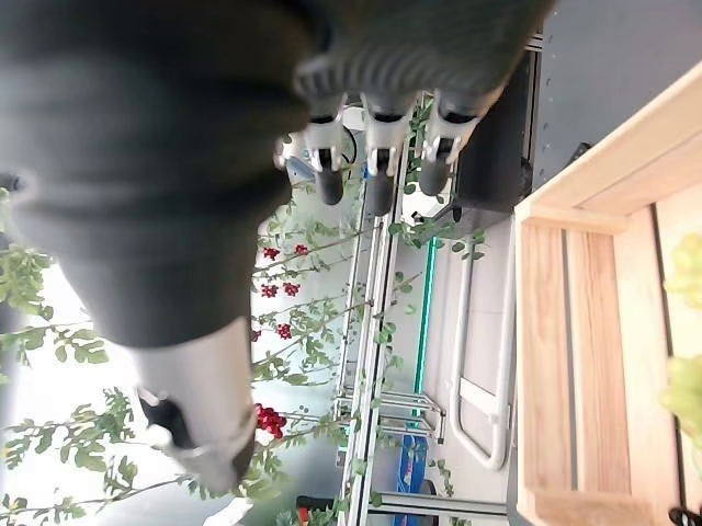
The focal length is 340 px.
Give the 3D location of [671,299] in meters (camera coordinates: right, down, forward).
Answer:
(0.269, 0.016, 0.275)

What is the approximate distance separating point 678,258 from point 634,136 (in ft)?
0.34

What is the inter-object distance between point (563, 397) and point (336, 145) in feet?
0.97

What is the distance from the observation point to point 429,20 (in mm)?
63

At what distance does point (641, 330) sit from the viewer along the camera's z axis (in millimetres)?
298

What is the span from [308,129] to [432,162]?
0.06m

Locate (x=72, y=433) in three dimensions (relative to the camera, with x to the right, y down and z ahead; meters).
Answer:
(-0.517, 0.304, 0.685)

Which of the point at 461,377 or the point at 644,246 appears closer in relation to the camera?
the point at 644,246

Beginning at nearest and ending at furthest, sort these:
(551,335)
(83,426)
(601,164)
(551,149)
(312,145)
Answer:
1. (312,145)
2. (601,164)
3. (551,335)
4. (551,149)
5. (83,426)

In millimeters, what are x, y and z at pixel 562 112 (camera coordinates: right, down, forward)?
(311, -229, 475)

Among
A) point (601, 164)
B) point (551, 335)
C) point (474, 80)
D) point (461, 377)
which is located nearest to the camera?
point (474, 80)

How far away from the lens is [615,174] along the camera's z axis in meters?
0.27

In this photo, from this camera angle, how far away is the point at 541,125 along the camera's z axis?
0.53 metres

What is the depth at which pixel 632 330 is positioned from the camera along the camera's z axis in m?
0.31

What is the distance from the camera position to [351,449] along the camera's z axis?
0.77 metres

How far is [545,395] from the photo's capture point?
0.30m

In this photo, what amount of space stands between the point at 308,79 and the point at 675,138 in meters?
0.27

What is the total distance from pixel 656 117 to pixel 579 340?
190 mm

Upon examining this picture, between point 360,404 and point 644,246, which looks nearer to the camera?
point 644,246

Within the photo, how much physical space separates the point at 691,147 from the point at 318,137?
10.00 inches

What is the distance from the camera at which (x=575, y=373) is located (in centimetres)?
30.8

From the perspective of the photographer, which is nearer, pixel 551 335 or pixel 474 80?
pixel 474 80

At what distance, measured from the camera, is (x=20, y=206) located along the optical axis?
0.05m
